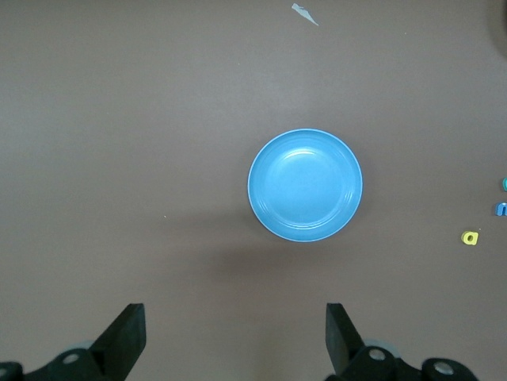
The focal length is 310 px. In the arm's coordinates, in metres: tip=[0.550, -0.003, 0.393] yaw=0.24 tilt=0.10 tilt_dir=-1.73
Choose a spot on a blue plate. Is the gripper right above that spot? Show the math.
Blue plate: pixel (305, 185)
Going straight down, the gripper lands at: (258, 189)
Gap right in the image ≈ 0.084 m
Gap up in the image ≈ 0.005 m
Image right, in the arm's axes = (cos(yaw), sin(yaw)) = (cos(0.24), sin(0.24)) = (0.971, 0.238)
Image up, in the arm's axes = (-sin(yaw), cos(yaw)) = (-0.238, 0.971)
Move = gap right × image right + gap up × image up = 0.084 × (0.971, 0.238) + 0.005 × (-0.238, 0.971) = (0.080, 0.025) m
Goal = tip + move = (0.550, -0.003) + (0.080, 0.025) = (0.630, 0.022) m
Distance to move = √(0.080² + 0.025²) = 0.084 m
Lined up (within 0.02 m)? 0.084 ≥ 0.02, so no
